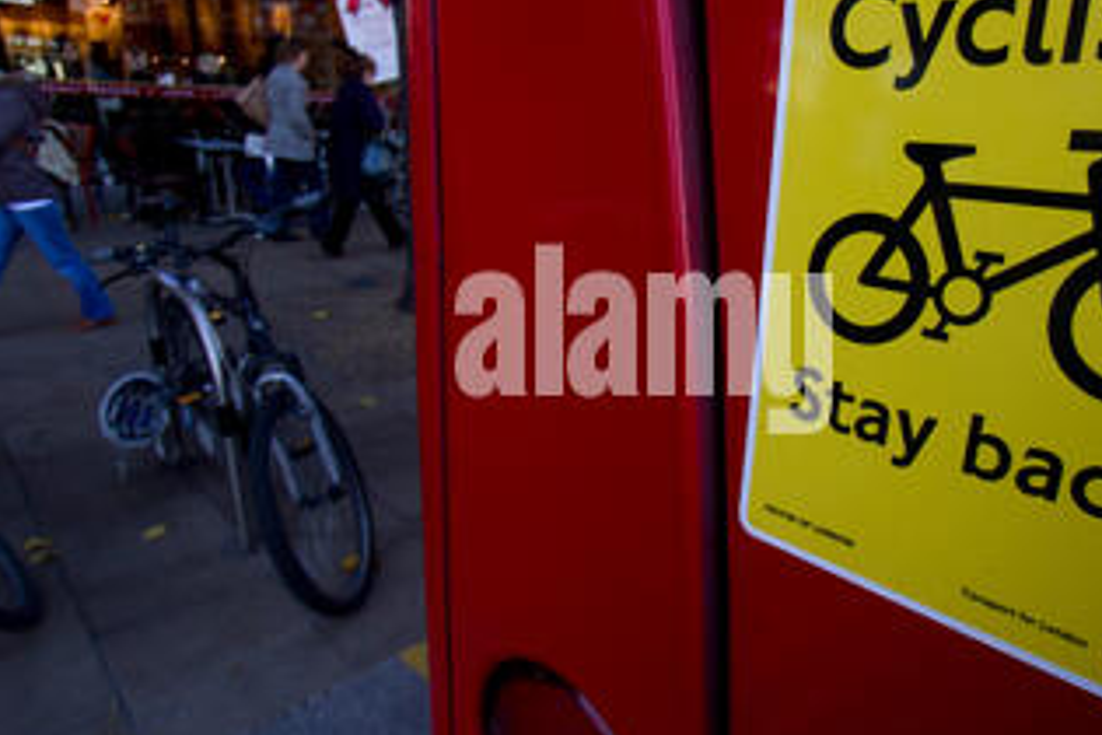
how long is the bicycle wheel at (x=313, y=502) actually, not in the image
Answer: approx. 2.4 feet
